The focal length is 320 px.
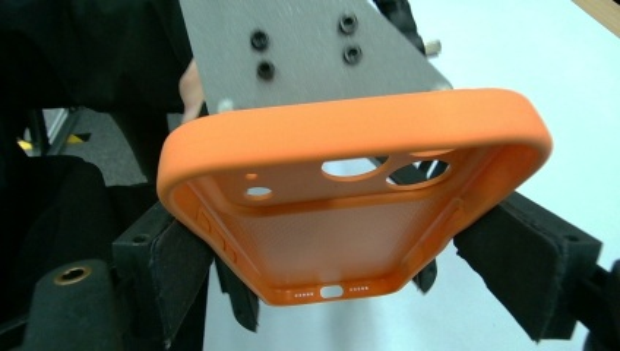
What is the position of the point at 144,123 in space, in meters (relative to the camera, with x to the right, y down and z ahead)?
(-0.228, -0.071, 0.436)

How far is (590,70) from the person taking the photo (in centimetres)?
36.9

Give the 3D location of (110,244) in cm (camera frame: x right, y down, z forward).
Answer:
(-17.9, 6.3, 28.4)

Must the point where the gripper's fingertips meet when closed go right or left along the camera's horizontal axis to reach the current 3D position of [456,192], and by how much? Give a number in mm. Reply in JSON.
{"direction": "right", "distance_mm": 28}

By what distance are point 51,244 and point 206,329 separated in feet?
0.511

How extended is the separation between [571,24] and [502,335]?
17.53 inches

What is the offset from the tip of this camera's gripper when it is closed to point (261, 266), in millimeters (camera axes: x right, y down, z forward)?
(-27, 28, 9)

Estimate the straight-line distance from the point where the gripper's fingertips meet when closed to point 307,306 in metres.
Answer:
0.142

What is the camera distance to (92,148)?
1.175m

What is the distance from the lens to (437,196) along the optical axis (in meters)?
0.080

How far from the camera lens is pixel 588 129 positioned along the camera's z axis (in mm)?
315

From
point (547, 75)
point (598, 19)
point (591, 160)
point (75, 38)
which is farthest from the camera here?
point (598, 19)

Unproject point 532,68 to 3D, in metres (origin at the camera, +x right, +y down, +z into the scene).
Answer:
(0.268, -0.128, 0.378)

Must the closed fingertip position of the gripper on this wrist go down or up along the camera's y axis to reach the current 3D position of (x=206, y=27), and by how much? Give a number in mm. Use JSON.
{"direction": "up", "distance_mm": 47}

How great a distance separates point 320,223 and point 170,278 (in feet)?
0.127

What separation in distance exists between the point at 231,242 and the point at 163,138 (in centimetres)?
43.2

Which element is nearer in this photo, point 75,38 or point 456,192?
point 456,192

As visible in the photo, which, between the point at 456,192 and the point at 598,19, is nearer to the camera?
the point at 456,192

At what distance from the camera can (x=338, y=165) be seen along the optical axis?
29.9cm

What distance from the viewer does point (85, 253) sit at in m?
0.267

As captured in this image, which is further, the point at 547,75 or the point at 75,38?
the point at 547,75

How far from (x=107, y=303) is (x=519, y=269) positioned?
3.34 inches

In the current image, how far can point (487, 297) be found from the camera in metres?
0.223

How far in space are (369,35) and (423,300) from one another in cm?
19.8

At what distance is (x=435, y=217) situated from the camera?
9.0cm

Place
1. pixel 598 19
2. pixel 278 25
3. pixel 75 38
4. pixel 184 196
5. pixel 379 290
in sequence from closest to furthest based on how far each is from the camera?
pixel 184 196
pixel 278 25
pixel 379 290
pixel 75 38
pixel 598 19

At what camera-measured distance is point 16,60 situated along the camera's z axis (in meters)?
0.254
